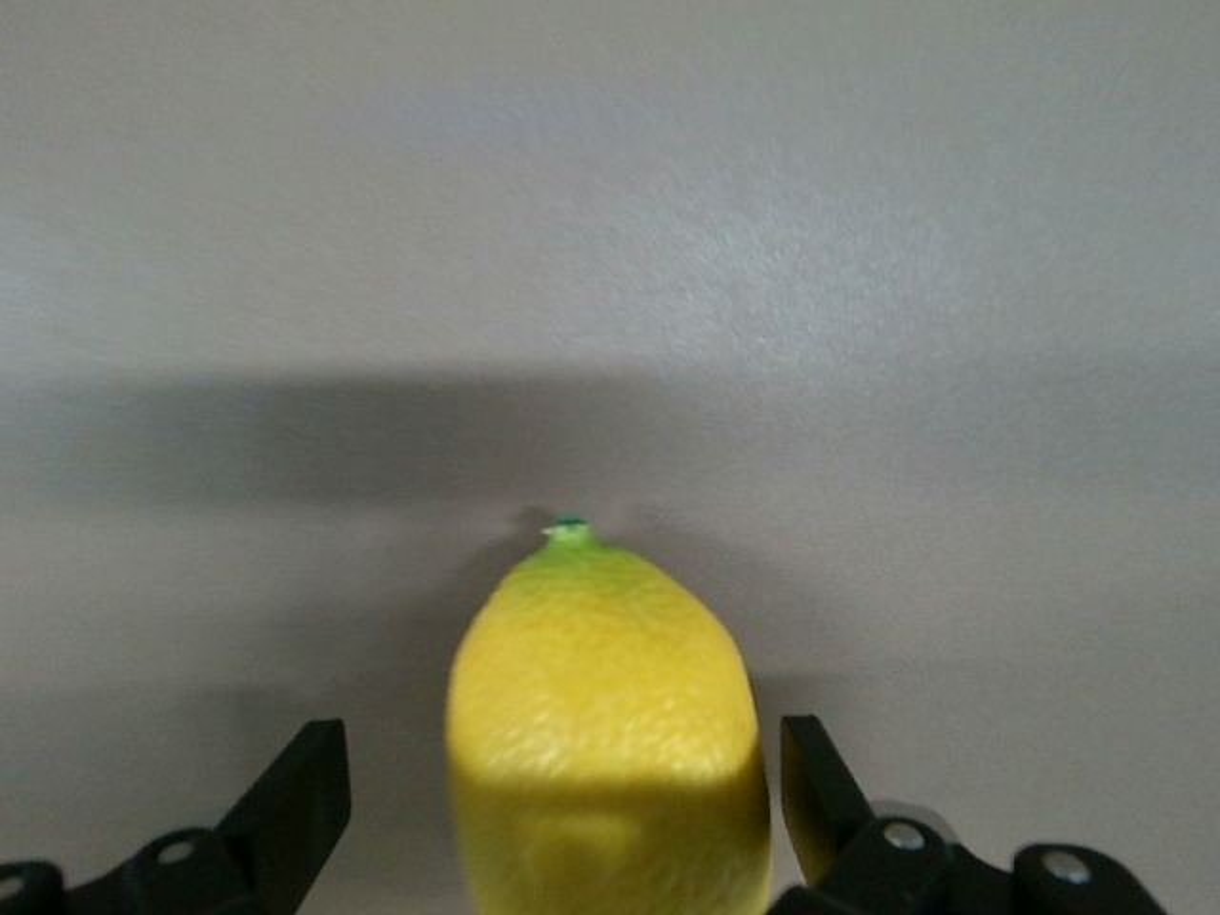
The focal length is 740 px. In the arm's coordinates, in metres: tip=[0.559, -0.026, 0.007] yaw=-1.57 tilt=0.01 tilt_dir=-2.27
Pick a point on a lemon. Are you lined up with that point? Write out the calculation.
Lemon: at (607, 780)
Going straight down, the gripper lands at: (566, 728)
Error right in the picture: about 0.009 m
Error up in the picture: about 0.015 m (measured in the arm's xy plane; from this camera angle, the point appears below the landing spot)
Picture right, in the arm's axes = (cos(yaw), sin(yaw)) = (cos(-1.57), sin(-1.57)) = (0.001, -1.000)
Picture up, in the arm's axes = (-sin(yaw), cos(yaw)) = (1.000, 0.001)
Move = error right * picture right + error up * picture up = 0.009 * (0.001, -1.000) + 0.015 * (1.000, 0.001) = (0.015, -0.009) m
Target = tip + move = (0.559, -0.026) + (0.015, -0.009) = (0.574, -0.035) m
Length of the move = sqrt(0.015^2 + (-0.009)^2) = 0.017 m
Lined up (within 0.02 m)? 0.017 < 0.02, so yes
